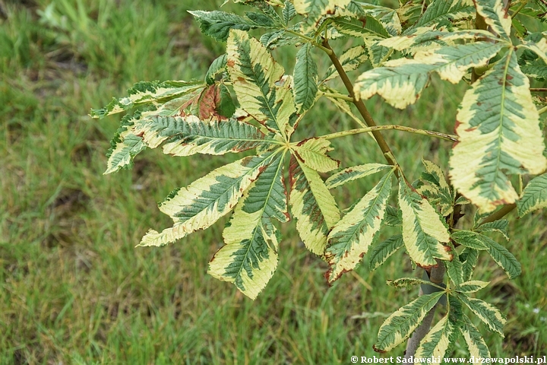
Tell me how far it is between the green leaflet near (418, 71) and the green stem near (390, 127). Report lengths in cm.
14.8 centimeters
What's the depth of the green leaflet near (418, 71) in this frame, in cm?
72.2 centimeters
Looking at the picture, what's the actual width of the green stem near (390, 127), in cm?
0.5 centimeters
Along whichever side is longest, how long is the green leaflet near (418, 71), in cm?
13.1 centimeters
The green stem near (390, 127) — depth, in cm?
86.5 centimeters
